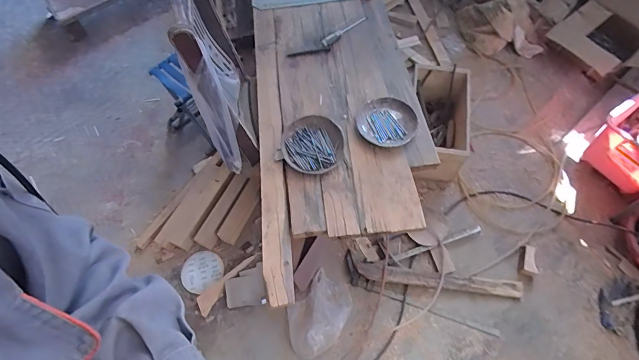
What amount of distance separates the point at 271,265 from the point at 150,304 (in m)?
0.744

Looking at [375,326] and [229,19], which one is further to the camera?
[229,19]

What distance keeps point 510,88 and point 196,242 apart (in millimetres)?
1596

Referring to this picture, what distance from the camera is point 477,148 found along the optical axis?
5.552ft

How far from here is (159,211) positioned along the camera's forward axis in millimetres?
1596

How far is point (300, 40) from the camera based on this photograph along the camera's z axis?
4.605ft

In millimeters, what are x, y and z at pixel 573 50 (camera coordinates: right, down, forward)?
(1244, -635, 1848)

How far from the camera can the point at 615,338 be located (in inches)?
51.65

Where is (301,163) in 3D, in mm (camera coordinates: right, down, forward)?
(-55, -50, 1175)

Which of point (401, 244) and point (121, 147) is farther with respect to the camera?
point (121, 147)

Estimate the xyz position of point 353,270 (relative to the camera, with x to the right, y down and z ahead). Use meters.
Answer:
(0.132, 0.347, 1.457)

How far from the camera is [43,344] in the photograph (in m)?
0.249

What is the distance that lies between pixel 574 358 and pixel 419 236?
2.123 ft

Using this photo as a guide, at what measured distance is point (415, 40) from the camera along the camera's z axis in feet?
5.956

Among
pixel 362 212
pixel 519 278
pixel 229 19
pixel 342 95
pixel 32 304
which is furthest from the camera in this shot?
pixel 229 19

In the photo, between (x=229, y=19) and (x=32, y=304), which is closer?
(x=32, y=304)

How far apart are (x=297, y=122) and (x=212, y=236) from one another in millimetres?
613

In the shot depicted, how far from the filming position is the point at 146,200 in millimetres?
1638

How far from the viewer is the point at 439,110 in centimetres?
166.2

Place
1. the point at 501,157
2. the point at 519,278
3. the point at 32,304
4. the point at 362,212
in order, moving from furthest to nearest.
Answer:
the point at 501,157 > the point at 519,278 > the point at 362,212 > the point at 32,304

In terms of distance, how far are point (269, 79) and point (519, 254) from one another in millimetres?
1151

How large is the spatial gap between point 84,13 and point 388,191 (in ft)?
6.334

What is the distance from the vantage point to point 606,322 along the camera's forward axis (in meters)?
1.327
